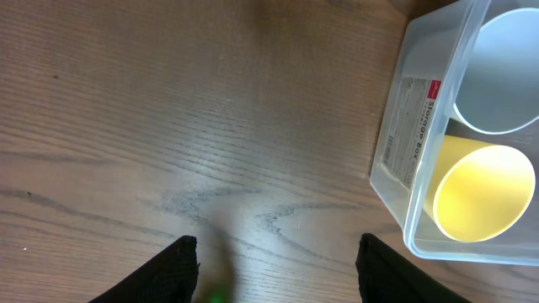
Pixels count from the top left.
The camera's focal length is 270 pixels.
the yellow bowl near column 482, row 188 L/R of the gripper - right
jaw tips to the yellow bowl forward along the approach axis - 116 millimetres
